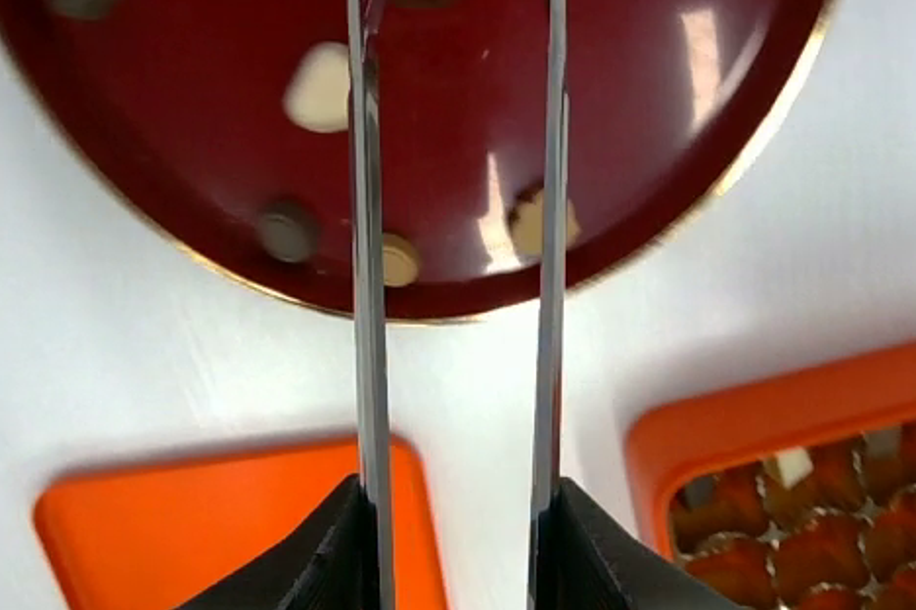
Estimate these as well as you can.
[request] As a diptych made by cutting this image in two, which panel shows the part of the orange tray at <136, 536>, left or right? Answer in JSON.
[reply] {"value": "left"}
[request] If a crop mistakenly cut the part of the orange tray at <136, 536> out of the photo, which half was removed, right or left? Answer in JSON.
[reply] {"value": "left"}
